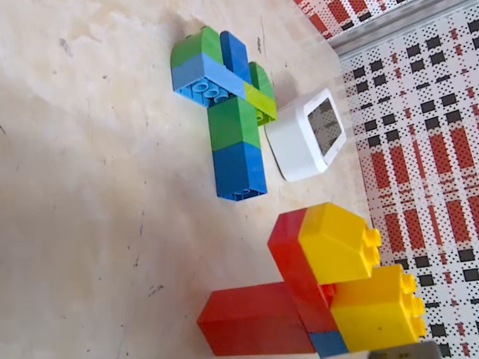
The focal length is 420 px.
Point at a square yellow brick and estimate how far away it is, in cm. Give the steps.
Pixel: (337, 240)
Edges: (302, 247), (380, 235)
Size in the image = sqrt((380 - 302)^2 + (247 - 235)^2) = 79 px
Real size ≈ 4.5 cm
Depth = focal length * real size / size in the image = 420 * 4.5 / 79 = 23.9 cm
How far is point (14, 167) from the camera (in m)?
0.213
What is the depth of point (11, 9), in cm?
23.4
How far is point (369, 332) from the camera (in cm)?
24.2
